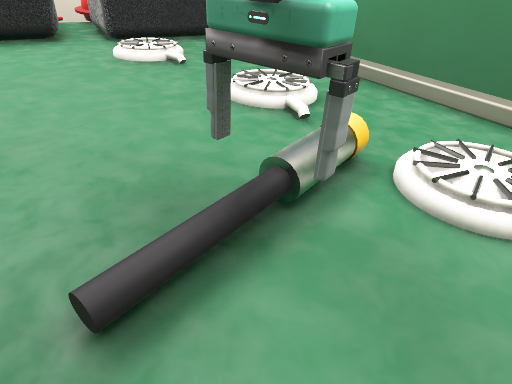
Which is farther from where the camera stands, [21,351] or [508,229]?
[508,229]

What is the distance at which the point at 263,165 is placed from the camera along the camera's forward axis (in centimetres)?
37.9

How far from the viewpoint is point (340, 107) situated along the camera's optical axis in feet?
0.840

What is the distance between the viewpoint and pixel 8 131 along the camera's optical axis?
20.14 inches

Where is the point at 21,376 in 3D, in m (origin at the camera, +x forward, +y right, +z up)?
(0.213, -0.142, -0.112)

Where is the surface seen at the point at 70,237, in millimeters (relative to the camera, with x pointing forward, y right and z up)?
(322, -170, -42)

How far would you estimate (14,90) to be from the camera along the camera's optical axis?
0.670 meters

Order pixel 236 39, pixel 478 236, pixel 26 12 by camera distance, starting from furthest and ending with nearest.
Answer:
pixel 26 12
pixel 478 236
pixel 236 39

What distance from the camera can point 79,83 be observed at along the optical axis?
0.727m

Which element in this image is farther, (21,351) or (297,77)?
(297,77)

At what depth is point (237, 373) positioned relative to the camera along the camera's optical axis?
22.1 cm

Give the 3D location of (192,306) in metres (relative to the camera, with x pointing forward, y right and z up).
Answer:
(0.263, -0.048, -0.086)

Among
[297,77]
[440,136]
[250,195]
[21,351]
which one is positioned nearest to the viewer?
[21,351]

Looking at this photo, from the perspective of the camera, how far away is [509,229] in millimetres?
341

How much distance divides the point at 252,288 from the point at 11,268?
0.198 m

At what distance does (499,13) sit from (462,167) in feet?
1.692

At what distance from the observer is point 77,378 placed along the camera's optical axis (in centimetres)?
21.4

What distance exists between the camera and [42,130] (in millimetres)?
520

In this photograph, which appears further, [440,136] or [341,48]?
[440,136]

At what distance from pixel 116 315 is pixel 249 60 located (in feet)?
0.681

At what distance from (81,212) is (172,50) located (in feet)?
2.365

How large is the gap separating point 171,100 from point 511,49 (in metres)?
0.690

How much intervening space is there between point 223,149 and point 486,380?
0.377 meters
